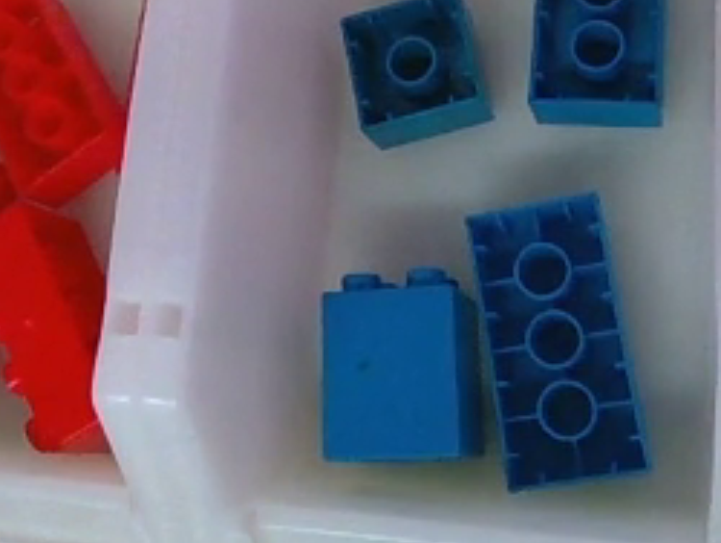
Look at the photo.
**If the image were flipped left-to-right, on which side of the glossy blue studded brick seen at column 402, row 394 would the red lego seen at column 30, row 76 be, right or left?**
right

**If the red lego seen at column 30, row 76 shifted slightly left in the frame, would the horizontal distance between the red lego seen at column 30, row 76 and the glossy blue studded brick seen at column 402, row 394 shrink?**
no

